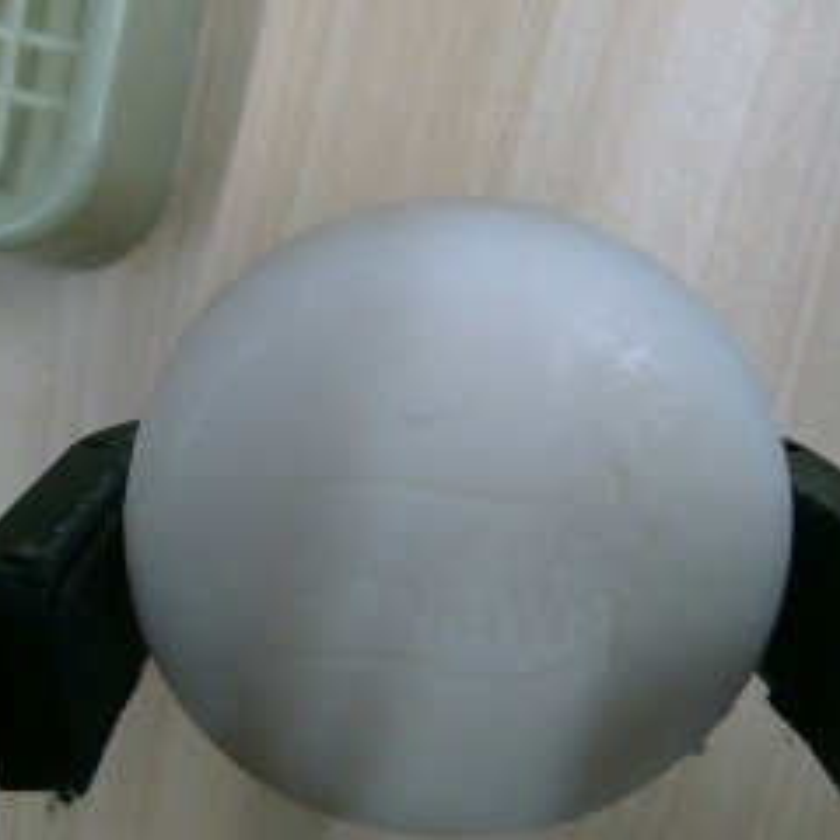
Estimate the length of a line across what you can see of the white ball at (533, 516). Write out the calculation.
Actual size ≈ 6.3 cm
Edge pixels: (127, 516), (789, 516)
Size in pixels = 789 − 127 = 662 px
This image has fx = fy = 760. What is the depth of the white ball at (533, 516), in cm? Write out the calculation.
Distance from the camera = focal length × actual size / size in pixels = 760 × 6.3 / 662 = 7.2 cm
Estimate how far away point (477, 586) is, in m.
0.07
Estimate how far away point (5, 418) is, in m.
0.15
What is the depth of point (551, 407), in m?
0.07
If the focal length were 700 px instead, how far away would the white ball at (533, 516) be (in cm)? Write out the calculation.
Distance from the camera = focal length × actual size / size in pixels = 700 × 6.3 / 662 = 6.7 cm
